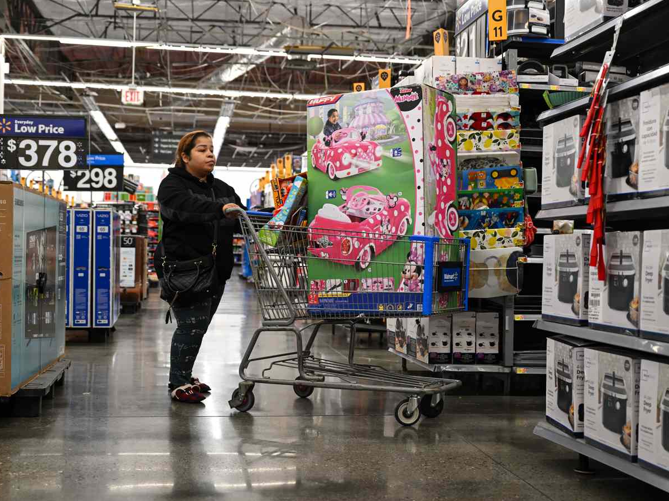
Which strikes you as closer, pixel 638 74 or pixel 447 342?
pixel 638 74

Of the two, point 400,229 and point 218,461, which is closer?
point 218,461

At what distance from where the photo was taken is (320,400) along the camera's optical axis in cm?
465

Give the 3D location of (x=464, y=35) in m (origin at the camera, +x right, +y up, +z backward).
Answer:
(1.05, 1.74, -6.08)

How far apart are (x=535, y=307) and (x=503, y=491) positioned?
250 cm

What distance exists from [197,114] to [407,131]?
20101 mm

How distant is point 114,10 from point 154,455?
13.9 metres

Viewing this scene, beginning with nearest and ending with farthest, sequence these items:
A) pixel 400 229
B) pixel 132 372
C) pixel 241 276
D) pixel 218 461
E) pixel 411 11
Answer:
1. pixel 218 461
2. pixel 400 229
3. pixel 132 372
4. pixel 411 11
5. pixel 241 276

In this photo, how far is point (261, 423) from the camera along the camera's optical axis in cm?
396

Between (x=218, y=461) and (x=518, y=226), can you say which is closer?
(x=218, y=461)

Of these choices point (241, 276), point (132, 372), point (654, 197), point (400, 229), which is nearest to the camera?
point (654, 197)

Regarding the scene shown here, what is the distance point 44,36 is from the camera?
13.4 meters

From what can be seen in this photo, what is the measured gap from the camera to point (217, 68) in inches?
703

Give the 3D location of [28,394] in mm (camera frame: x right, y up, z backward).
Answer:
(-1600, -755, -3909)

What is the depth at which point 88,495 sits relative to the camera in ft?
8.82

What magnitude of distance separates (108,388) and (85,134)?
364cm

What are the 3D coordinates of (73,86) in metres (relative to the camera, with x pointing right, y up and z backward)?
(-5.78, 3.65, -16.57)

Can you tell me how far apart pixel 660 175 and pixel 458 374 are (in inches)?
118

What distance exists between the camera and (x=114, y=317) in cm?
793

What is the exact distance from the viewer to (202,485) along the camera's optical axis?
112 inches

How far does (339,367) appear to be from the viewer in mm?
4563

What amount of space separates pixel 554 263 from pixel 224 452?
5.46 ft

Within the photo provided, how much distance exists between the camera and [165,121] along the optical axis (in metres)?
24.5
